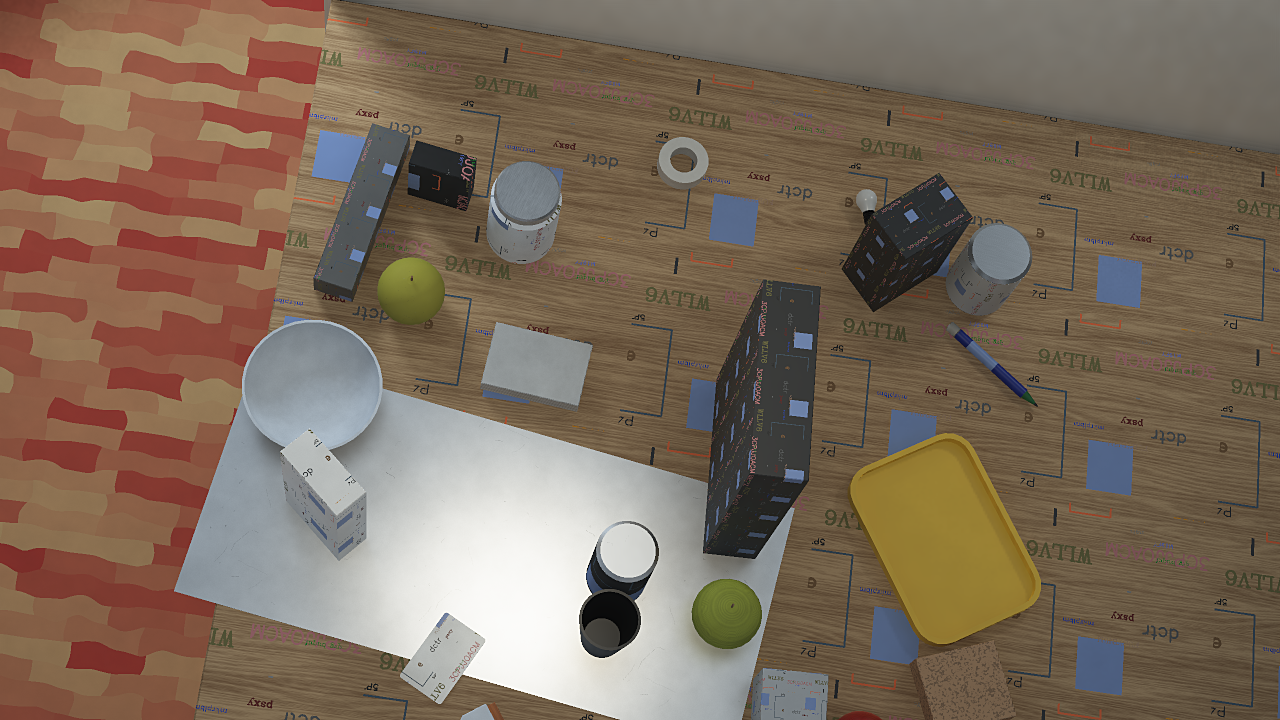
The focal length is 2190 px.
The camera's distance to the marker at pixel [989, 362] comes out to 2.52 m.
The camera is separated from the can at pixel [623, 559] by 2.28 m.
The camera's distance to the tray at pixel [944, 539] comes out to 2.45 m.
